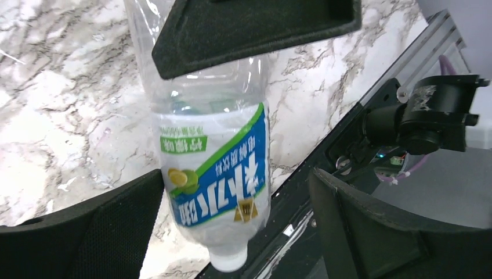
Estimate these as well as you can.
side offset from the fingertips to the bottle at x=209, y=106: Left by 1 centimetre
